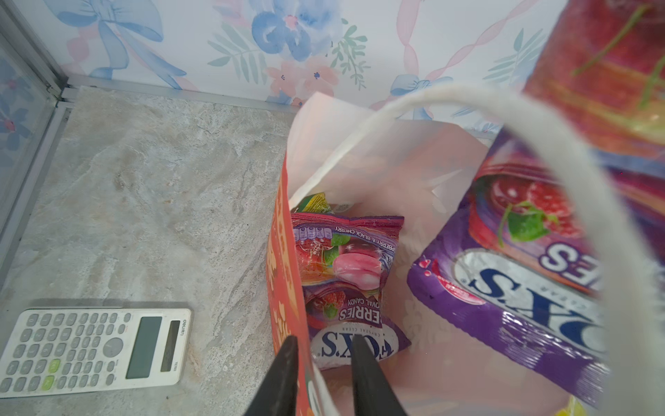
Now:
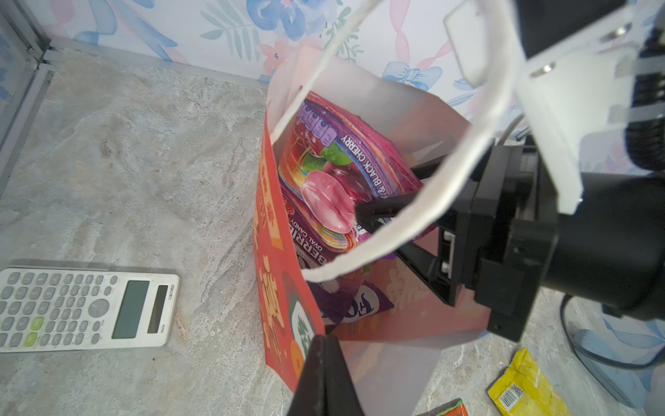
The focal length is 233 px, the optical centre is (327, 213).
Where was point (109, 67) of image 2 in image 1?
[122, 101]
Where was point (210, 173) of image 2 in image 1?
[220, 201]
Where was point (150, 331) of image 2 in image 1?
[163, 369]
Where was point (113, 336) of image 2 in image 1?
[127, 376]
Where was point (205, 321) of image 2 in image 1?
[218, 355]
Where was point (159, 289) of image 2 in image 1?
[171, 325]
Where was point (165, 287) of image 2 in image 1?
[177, 322]
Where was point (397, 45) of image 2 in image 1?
[405, 59]
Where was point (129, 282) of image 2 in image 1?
[142, 319]
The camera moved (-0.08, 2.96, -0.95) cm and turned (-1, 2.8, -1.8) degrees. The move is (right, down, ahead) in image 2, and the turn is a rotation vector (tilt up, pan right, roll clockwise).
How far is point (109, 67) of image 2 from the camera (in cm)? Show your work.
In image 1: (122, 101)
Lens distortion: small, but non-square pixels can throw off triangulation
Estimated depth: about 38.4 cm
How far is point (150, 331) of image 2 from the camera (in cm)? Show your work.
In image 1: (163, 369)
Lens distortion: small, but non-square pixels can throw off triangulation
Estimated depth: about 27.2 cm
